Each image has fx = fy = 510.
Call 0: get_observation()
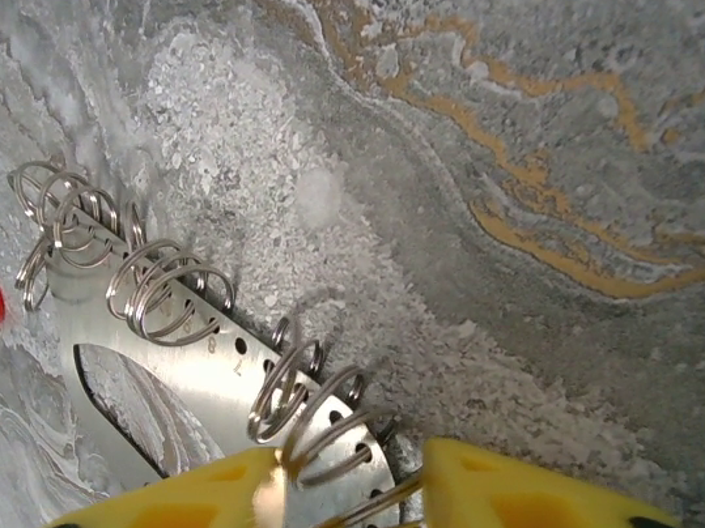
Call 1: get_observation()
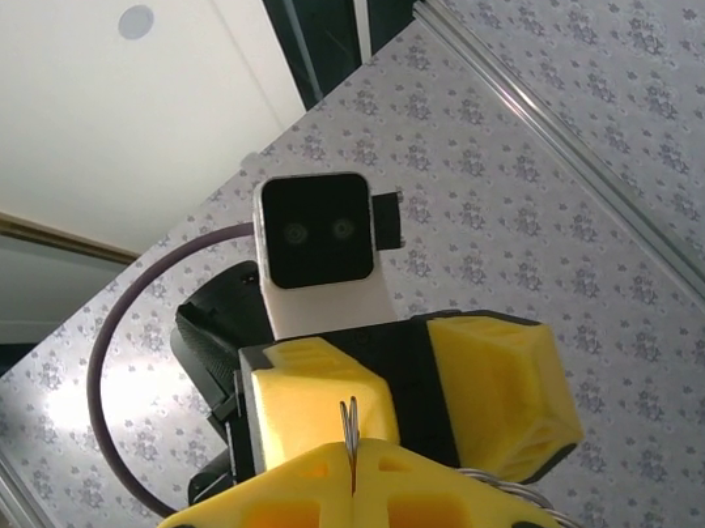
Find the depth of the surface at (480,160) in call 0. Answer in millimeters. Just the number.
82
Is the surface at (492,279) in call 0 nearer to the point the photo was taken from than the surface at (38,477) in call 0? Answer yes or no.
Yes.
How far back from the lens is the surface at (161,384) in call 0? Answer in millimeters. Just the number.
147
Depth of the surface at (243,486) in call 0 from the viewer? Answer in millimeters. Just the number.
73
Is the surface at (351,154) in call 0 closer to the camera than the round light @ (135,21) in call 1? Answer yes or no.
Yes.
